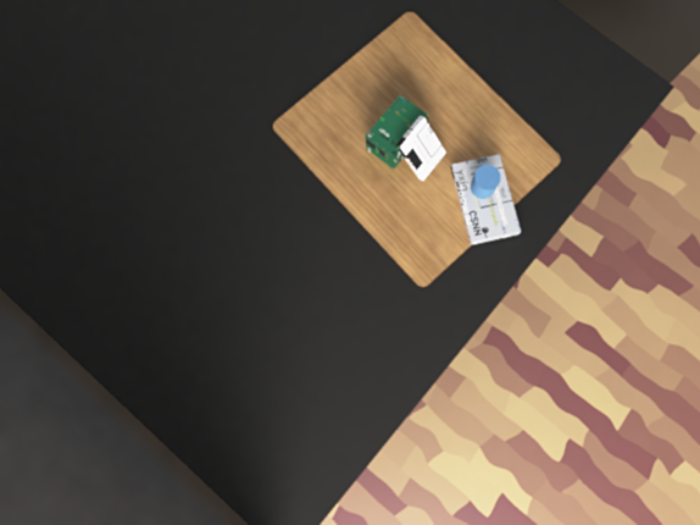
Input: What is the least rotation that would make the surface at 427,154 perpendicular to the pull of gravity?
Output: Roughly 55 degrees
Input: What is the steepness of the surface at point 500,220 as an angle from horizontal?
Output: Roughly 0 degrees
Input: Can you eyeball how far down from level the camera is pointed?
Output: Roughly 80 degrees
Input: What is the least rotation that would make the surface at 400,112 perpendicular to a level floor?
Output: Roughly 90 degrees
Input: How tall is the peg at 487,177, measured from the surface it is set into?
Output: Roughly 4.4 centimeters
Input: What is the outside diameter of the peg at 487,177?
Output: Roughly 3.3 centimeters
